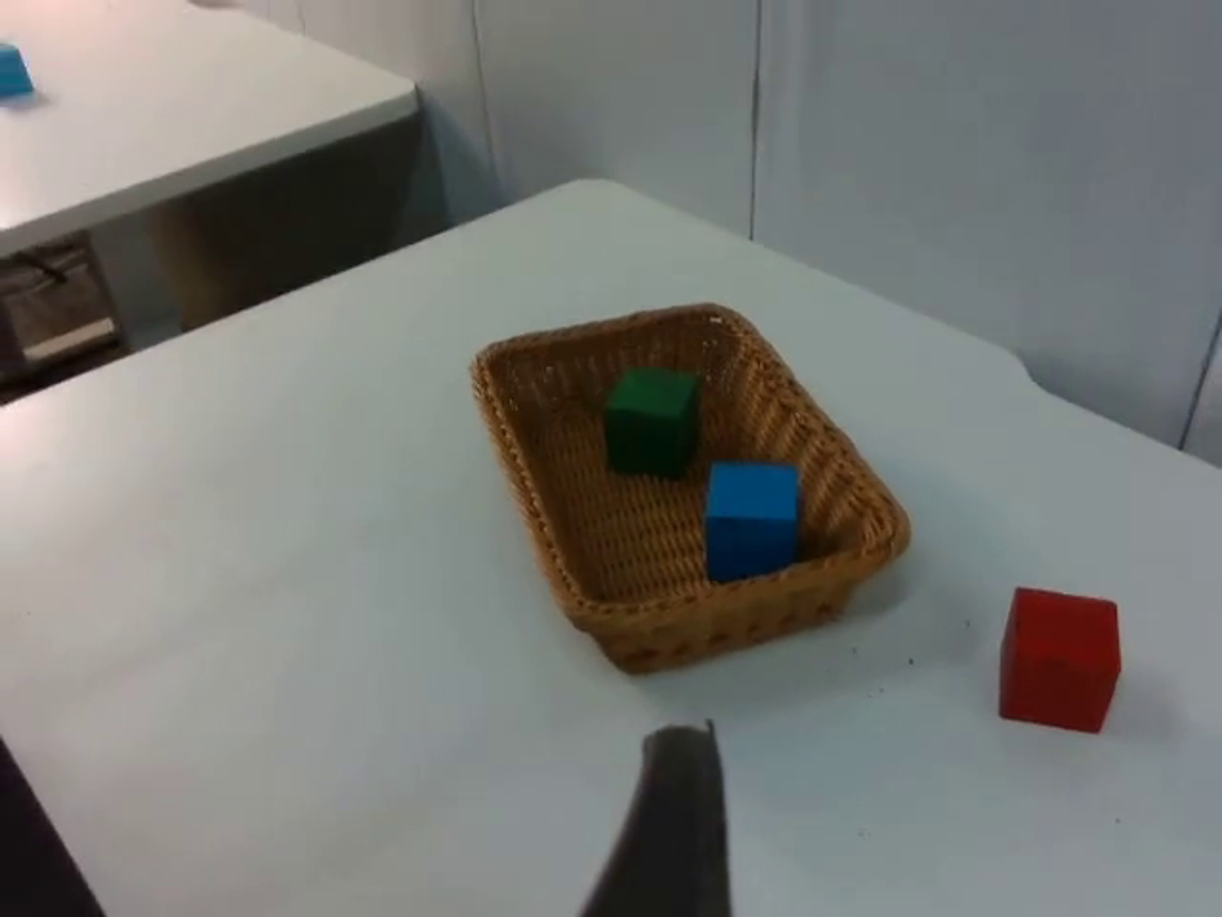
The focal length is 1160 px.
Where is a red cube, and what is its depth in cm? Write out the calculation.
Location: (1058, 656)
Endpoints: (1051, 726), (1071, 597)
Apparent size = sqrt((1071 - 1051)^2 + (726 - 597)^2) = 131 px
Physical size: about 6.5 cm
Distance from the camera = focal length * physical size / apparent size = 1160 * 6.5 / 131 = 57.6 cm
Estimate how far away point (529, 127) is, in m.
1.203
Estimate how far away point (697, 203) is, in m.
1.056
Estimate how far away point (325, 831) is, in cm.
56.5
